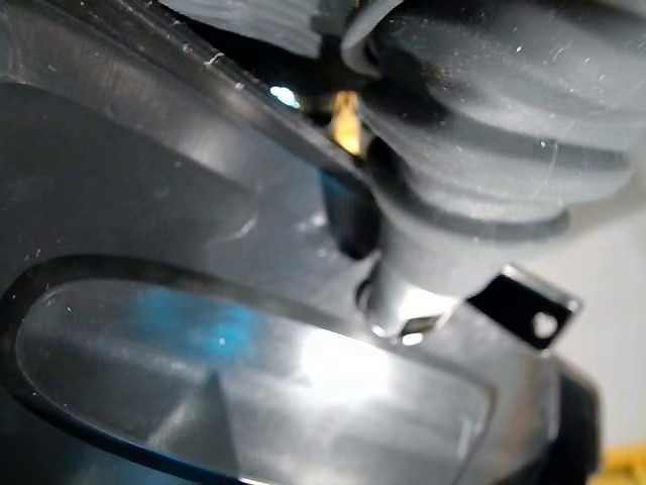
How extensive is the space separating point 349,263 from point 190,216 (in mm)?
56

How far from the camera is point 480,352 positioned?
138 millimetres

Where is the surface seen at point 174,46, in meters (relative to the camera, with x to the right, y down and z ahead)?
(-0.037, -0.048, 0.072)

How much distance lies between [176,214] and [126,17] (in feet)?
0.234

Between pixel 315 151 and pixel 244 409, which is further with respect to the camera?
pixel 244 409

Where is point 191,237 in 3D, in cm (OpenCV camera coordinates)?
(-4.6, -0.5, 10.0)

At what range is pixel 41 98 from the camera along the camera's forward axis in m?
0.080

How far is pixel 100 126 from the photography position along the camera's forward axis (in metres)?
0.085

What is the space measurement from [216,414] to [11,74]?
125 mm

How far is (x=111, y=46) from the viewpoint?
3.05 inches

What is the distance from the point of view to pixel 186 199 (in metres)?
0.095

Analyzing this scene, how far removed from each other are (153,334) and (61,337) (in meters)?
0.030

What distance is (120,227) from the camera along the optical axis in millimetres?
96

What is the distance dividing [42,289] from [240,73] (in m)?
0.094

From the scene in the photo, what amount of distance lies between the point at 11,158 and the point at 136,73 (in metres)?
0.044

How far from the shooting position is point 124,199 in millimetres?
94

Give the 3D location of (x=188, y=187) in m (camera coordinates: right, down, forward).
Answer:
(-0.044, -0.020, 0.094)

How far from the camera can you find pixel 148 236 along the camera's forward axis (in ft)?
0.323

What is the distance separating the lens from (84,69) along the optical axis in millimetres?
78

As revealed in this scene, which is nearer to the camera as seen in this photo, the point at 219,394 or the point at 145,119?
the point at 145,119
